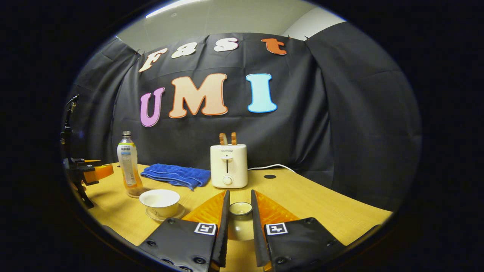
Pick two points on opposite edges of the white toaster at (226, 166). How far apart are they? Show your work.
Real size: about 12.7 cm
Opposite edges: (210, 167), (247, 165)
Apparent size = sqrt((247 - 210)^2 + (167 - 165)^2) = 37 px
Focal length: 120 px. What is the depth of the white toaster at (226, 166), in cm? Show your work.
Depth = focal length * real size / apparent size = 120 * 12.7 / 37 = 41.2 cm
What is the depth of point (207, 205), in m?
0.10
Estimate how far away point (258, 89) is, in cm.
68.6
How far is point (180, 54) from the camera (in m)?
0.69
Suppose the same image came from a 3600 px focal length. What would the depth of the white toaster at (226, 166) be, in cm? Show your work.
Depth = focal length * real size / apparent size = 3600 * 12.7 / 37 = 1235.7 cm
